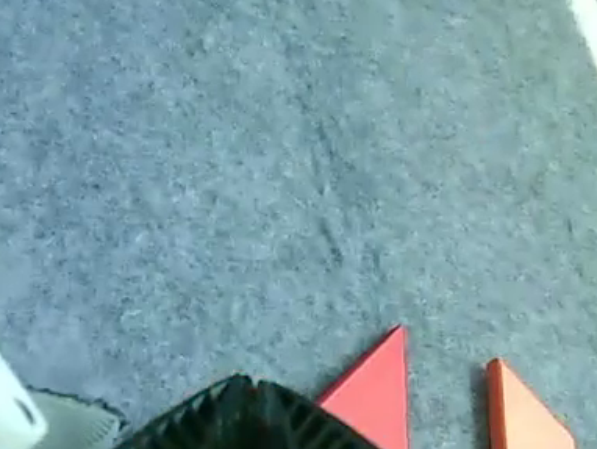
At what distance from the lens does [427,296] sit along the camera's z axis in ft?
0.77

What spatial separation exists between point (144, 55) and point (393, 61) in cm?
9.6

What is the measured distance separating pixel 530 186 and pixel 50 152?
6.83 inches

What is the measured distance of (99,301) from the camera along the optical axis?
203 millimetres

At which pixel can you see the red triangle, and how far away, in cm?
[372, 396], 20.8 cm

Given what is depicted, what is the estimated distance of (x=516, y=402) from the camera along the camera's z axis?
216 mm

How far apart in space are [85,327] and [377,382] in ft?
0.29

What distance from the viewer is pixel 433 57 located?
288 millimetres

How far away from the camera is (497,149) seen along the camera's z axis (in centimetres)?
27.5

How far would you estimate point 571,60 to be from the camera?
314 mm

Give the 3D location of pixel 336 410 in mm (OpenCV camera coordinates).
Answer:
(11, 54, 200)

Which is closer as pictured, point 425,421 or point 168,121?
point 425,421

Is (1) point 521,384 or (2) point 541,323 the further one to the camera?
(2) point 541,323

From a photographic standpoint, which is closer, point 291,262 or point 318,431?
point 318,431

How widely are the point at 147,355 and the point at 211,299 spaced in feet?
0.09

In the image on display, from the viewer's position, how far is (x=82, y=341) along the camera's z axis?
196 mm

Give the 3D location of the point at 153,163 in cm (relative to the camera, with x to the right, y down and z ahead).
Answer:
(-4.7, -2.0, 22.9)

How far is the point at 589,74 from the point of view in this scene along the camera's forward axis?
31.4 centimetres
